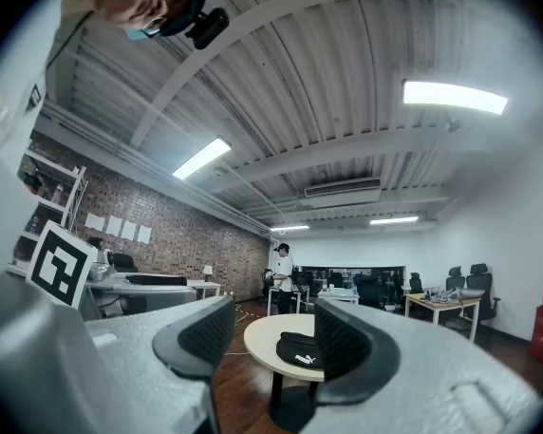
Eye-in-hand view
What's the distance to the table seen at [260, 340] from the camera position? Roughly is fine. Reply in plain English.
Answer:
75 cm, roughly.
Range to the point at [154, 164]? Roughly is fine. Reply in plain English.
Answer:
Estimated at 190 cm.
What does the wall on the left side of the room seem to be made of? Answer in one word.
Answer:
Brick
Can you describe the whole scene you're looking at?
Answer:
I'm in an office-like room with a ribbed ceiling, long bright lights and a dark wooden floor. A pale table with a black item bearing a white logo on it stands just beyond my gripper fingers. Further back there are desks, office chairs and a person standing in a light top and dark cap.
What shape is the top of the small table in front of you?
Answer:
Round, like a disc
